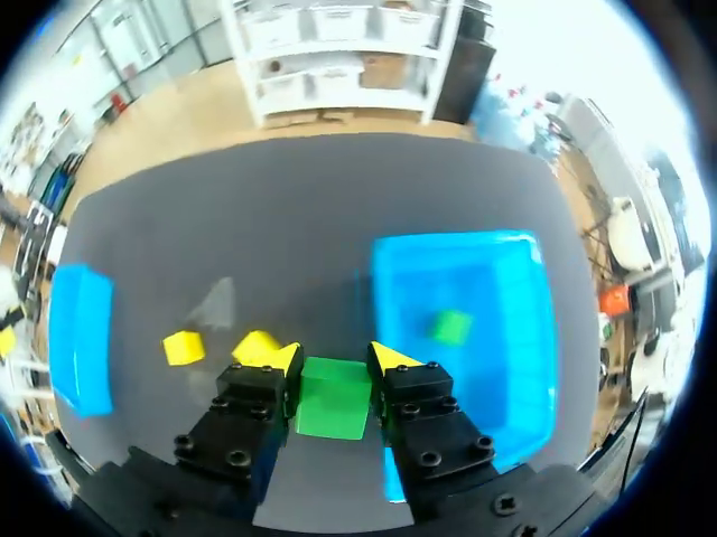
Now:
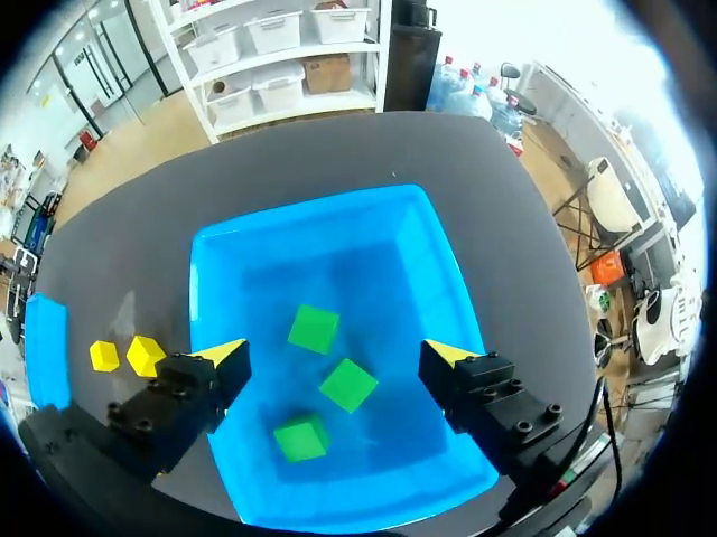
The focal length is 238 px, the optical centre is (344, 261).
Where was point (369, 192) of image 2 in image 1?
[505, 234]
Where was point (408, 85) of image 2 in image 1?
[456, 94]
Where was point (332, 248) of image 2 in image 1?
[457, 265]
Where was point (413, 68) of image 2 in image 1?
[463, 78]
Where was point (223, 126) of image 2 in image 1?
[271, 106]
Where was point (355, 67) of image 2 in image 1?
[408, 67]
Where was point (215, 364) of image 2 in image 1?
on the gripper
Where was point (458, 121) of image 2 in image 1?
[530, 162]
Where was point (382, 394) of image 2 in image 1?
[477, 380]
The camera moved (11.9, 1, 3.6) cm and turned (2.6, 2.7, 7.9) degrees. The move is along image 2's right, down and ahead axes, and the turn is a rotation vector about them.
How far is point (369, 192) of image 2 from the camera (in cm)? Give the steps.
Same point in image 1: (505, 234)
Lens distortion: too large to triangulate
Estimated depth ≈ 15.5 cm
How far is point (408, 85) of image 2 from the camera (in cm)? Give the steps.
Same point in image 1: (456, 94)
Lens distortion: too large to triangulate
Estimated depth ≈ 115.3 cm
